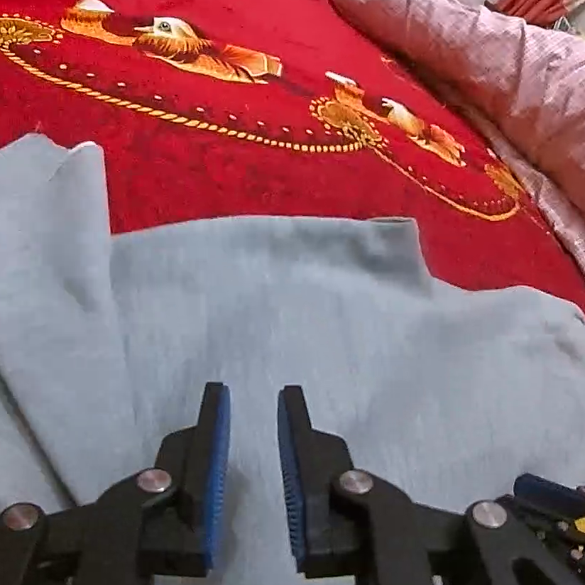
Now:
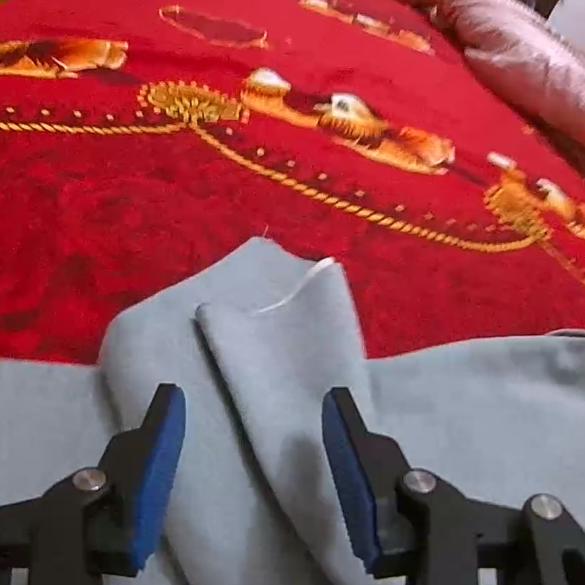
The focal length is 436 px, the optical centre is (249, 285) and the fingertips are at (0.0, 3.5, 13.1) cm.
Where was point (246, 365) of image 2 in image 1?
out of view
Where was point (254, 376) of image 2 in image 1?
out of view
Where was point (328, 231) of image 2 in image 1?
[113, 129]
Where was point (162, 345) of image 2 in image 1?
out of view
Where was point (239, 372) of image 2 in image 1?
out of view
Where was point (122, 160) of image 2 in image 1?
out of view
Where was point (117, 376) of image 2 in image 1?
out of view
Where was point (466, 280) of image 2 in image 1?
[270, 175]
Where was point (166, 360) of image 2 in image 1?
out of view
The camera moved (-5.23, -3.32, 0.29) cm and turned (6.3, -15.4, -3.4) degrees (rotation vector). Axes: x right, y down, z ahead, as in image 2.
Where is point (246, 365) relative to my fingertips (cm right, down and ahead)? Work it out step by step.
In image 1: out of view, so can't triangulate
Estimated depth ≈ 14.6 cm
Right of the camera = (x - centre x) * depth / focal length = (246 - 249) * 14.6 / 436 = -0.1 cm
Down from the camera = (y - centre y) * depth / focal length = (365 - 285) * 14.6 / 436 = 2.7 cm
From the fingertips = (right, down, depth) - fingertips = (-0.1, 2.7, 14.6) - (0.0, 3.5, 13.1) = (-0.1, -0.8, 1.5) cm
Between the fingers? no
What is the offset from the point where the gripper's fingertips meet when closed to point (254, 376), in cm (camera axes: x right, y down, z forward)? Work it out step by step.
In image 1: out of view, so can't triangulate
Estimated depth ≈ 14.4 cm
Right of the camera = (x - centre x) * depth / focal length = (254 - 249) * 14.4 / 436 = 0.2 cm
Down from the camera = (y - centre y) * depth / focal length = (376 - 285) * 14.4 / 436 = 3.0 cm
From the fingertips = (right, down, depth) - fingertips = (0.2, 3.0, 14.4) - (0.0, 3.5, 13.1) = (0.2, -0.5, 1.3) cm
Between the fingers? maybe
